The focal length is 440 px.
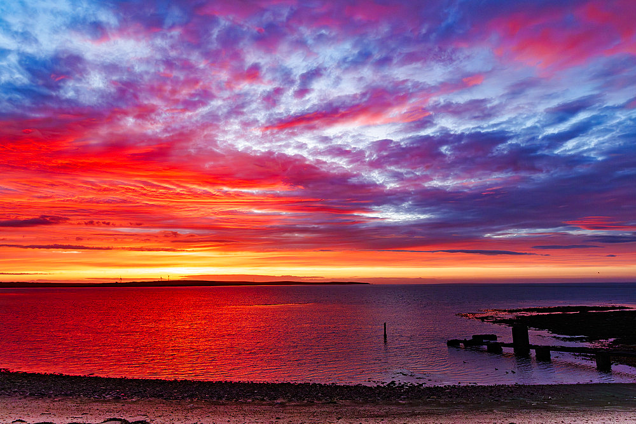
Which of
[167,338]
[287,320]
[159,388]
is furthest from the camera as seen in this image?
[287,320]

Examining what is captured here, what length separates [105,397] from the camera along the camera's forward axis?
2208cm

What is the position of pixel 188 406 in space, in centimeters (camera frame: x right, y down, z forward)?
(-591, 889, 2009)

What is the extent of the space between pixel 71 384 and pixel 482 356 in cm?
3306

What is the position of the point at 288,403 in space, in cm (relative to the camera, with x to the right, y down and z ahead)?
(-142, 922, 2111)

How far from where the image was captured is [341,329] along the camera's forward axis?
62.6 metres

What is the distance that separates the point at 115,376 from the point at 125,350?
46.1ft

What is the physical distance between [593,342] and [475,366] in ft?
64.4

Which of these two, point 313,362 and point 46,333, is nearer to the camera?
point 313,362

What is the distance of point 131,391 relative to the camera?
24.2 meters

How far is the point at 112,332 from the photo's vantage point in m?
62.5

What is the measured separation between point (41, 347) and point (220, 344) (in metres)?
18.6

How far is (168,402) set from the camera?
21.0 meters

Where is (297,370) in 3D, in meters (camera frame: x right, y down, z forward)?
(-1.60, 12.28, 33.97)

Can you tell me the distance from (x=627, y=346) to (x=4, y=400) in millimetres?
48254

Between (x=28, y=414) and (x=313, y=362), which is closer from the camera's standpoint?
(x=28, y=414)

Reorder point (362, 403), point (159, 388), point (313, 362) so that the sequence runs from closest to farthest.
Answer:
1. point (362, 403)
2. point (159, 388)
3. point (313, 362)

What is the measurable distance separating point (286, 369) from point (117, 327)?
4666 cm

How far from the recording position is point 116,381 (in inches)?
1085

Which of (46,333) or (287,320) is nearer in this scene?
(46,333)

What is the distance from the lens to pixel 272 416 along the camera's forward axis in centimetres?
1822

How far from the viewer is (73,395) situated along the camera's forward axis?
2245 cm

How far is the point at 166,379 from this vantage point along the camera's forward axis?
29.7m
